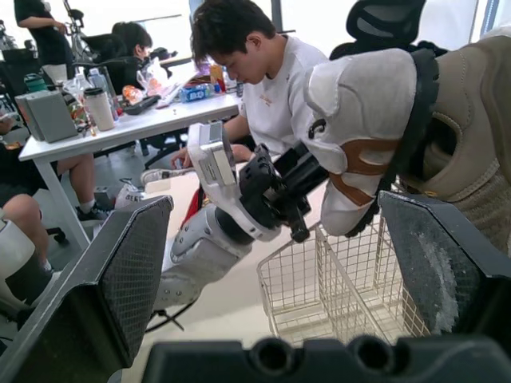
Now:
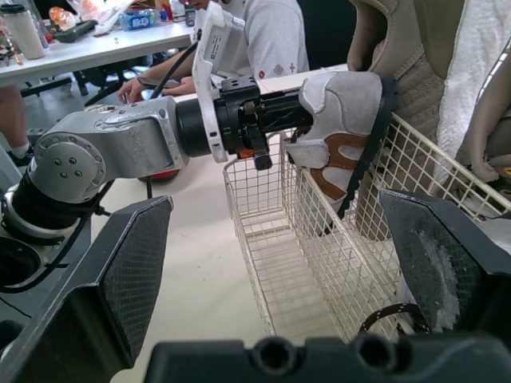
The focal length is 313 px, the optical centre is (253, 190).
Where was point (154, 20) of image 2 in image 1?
[209, 92]
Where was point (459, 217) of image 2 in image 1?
on the gripper
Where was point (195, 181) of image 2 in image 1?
hidden
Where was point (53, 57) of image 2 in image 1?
[120, 128]
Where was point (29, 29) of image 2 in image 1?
[105, 107]
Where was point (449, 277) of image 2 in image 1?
on the gripper
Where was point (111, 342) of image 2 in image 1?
on the gripper
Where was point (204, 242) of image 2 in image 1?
[236, 331]
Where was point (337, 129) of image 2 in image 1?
moved
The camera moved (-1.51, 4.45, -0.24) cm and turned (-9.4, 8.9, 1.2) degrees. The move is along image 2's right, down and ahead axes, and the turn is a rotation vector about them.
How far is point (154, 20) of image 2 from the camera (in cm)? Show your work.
Match in image 1: (209, 92)
Lens distortion: small
With the camera's turn undone = (209, 92) rotated by (9.4, -8.9, -1.2) degrees = (150, 29)
Shift in y = 29 − 20 = 9 px, too small to triangulate
Estimated depth ≈ 137.0 cm
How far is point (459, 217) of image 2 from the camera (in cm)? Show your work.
Match in image 1: it moves with the camera, so can't triangulate
Estimated depth ≈ 7.2 cm
